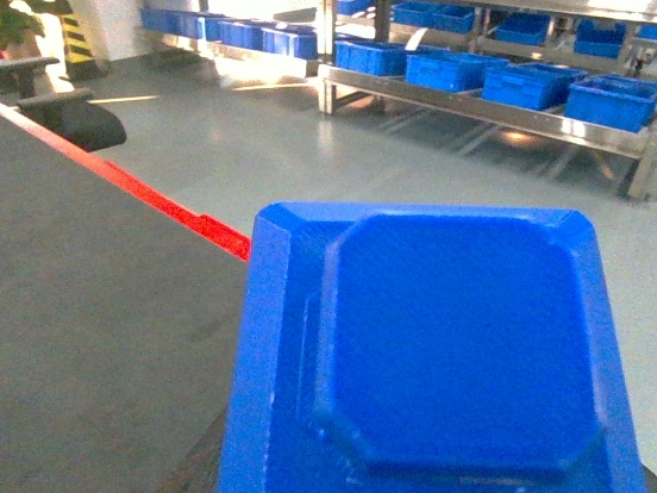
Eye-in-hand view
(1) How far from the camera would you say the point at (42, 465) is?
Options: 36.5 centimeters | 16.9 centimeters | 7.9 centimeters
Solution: 36.5 centimeters
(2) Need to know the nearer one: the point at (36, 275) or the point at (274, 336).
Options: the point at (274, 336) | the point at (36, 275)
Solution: the point at (274, 336)
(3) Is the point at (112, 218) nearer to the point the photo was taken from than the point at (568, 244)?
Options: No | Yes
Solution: No
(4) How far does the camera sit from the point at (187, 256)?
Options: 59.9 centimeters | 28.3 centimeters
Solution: 59.9 centimeters
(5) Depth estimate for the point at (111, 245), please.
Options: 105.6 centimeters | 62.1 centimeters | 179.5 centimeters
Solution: 62.1 centimeters
